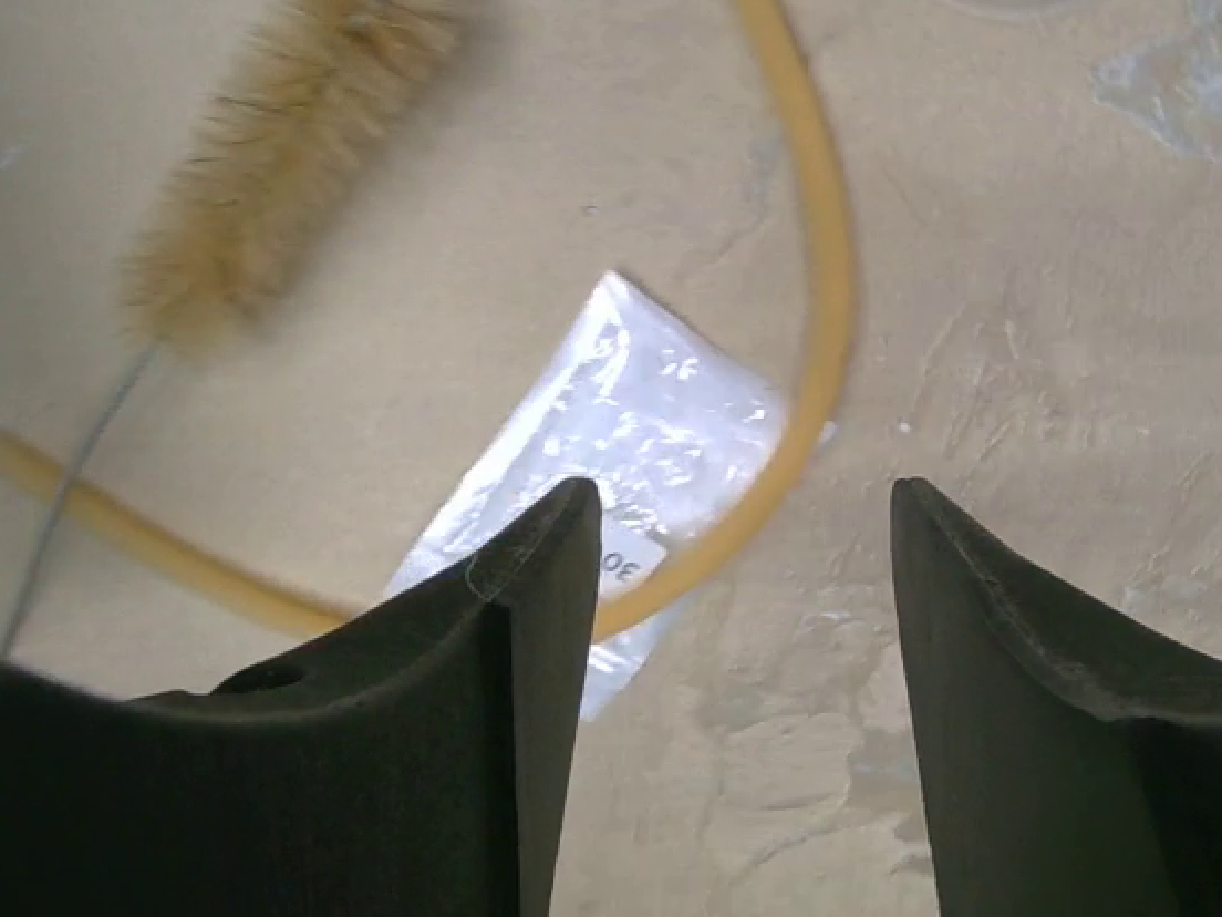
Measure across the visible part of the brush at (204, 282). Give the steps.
Physical size ≈ 2.9 cm
Opposite edges: (139, 237), (257, 319)
Size in pixels = √((257 − 139)² + (319 − 237)²) = 144 px
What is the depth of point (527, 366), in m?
0.20
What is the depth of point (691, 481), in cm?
21.2
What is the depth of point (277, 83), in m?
0.18
